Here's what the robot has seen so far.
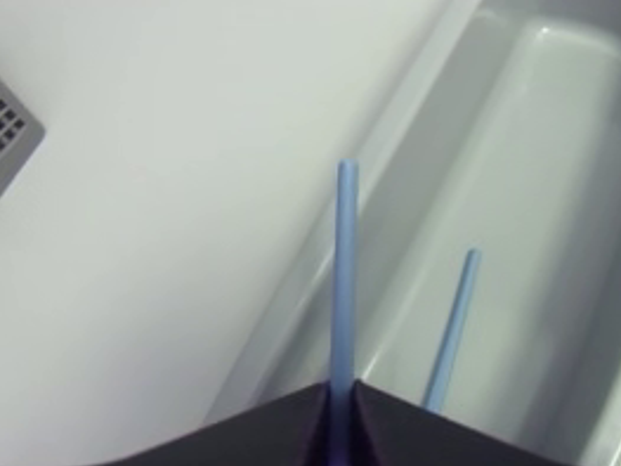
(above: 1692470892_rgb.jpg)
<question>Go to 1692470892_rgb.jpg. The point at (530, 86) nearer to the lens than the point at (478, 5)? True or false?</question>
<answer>false</answer>
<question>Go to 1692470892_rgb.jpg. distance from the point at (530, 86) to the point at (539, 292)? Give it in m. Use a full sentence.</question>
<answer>In the real scene, the point at (530, 86) and the point at (539, 292) are separated by 0.089 meters, point to point.</answer>
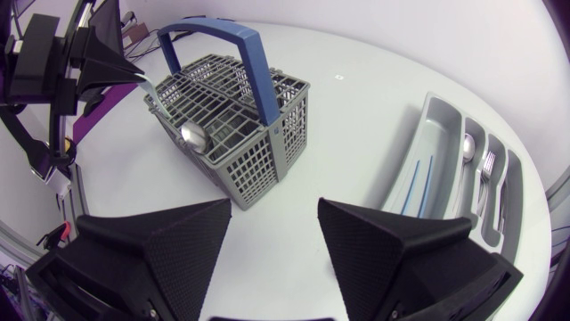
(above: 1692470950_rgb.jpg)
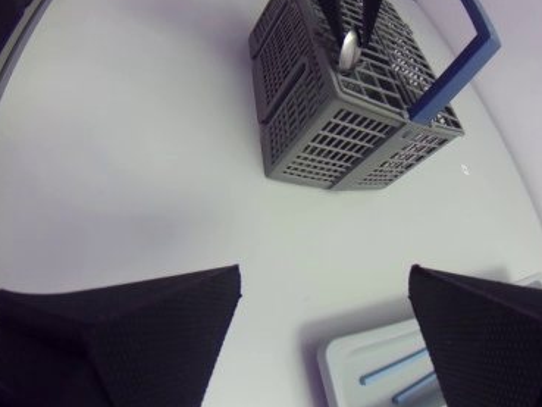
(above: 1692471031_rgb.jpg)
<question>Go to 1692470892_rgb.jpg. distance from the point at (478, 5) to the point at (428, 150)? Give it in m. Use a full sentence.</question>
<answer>The distance separating the point at (478, 5) and the point at (428, 150) is roughly 0.051 meters.</answer>
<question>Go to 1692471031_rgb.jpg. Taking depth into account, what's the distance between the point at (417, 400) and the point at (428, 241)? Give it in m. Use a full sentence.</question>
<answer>A straight line from the point at (417, 400) to the point at (428, 241) would be 0.185 meters long.</answer>
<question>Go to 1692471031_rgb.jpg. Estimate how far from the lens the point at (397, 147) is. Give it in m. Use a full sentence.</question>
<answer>The point at (397, 147) is at a depth of 0.259 meters.</answer>
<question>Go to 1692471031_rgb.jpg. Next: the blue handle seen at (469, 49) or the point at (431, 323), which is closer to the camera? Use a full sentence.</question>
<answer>Between the blue handle seen at (469, 49) and the point at (431, 323), the one closer to the camera is the point at (431, 323).</answer>
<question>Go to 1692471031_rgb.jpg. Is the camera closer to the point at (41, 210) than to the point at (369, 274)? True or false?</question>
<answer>true</answer>
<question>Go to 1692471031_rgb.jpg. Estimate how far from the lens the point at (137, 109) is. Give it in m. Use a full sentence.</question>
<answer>Along the camera's viewing axis, the point at (137, 109) is 0.274 meters out.</answer>
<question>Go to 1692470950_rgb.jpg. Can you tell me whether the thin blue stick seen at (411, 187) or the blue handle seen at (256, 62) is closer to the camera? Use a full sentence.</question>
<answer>Of the thin blue stick seen at (411, 187) and the blue handle seen at (256, 62), the shallower in depth is the blue handle.</answer>
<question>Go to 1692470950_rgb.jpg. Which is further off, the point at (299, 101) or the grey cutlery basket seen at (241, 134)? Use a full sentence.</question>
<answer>Between the grey cutlery basket seen at (241, 134) and the point at (299, 101), the one that lies farther from the camera is the point at (299, 101).</answer>
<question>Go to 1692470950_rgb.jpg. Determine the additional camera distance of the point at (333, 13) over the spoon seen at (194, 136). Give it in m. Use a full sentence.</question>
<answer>Relative to the spoon seen at (194, 136), the point at (333, 13) is further back by 0.392 meters.</answer>
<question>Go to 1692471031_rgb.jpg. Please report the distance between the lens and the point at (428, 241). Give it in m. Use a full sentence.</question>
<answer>The distance from the camera to the point at (428, 241) is 0.355 meters.</answer>
